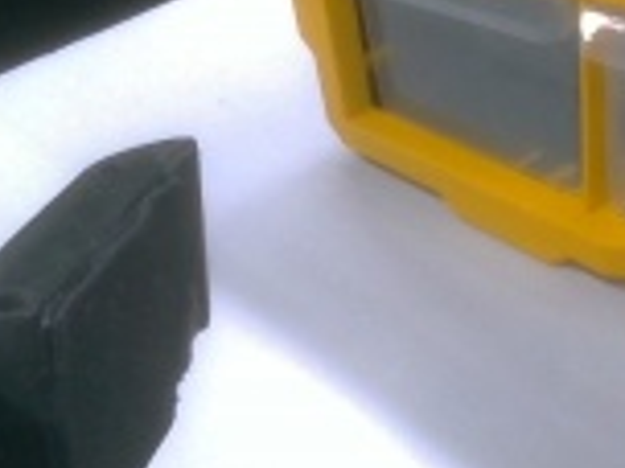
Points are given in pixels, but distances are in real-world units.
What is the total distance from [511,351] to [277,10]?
308 mm

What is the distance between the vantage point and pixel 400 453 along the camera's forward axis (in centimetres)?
27.5

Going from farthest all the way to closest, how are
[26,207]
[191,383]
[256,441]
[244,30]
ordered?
[244,30] → [26,207] → [191,383] → [256,441]

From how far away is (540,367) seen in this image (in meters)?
0.288

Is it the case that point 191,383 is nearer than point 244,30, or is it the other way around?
point 191,383

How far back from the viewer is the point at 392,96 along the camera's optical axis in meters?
0.372

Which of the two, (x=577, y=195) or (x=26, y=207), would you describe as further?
(x=26, y=207)

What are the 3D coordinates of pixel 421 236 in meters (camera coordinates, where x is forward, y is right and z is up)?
(0.350, 0.043, -0.001)

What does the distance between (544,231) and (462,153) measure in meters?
0.051

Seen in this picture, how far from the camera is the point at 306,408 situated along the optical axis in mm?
295

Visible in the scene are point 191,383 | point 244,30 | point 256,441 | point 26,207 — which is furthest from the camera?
point 244,30

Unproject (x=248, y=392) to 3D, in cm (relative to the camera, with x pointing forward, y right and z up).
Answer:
(30.7, -1.9, -5.1)

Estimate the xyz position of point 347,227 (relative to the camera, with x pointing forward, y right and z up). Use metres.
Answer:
(0.362, 0.015, 0.003)

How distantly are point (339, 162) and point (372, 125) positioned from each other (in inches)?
1.20

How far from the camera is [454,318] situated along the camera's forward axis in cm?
31.3

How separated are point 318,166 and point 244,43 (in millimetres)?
138

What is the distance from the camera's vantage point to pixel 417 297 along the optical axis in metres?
0.324

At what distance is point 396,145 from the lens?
362 mm

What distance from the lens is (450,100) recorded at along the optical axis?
34.5 centimetres

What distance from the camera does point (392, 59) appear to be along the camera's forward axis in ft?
1.180

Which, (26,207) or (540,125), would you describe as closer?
(540,125)

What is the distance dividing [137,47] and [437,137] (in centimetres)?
23.6

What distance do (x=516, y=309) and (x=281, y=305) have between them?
85mm
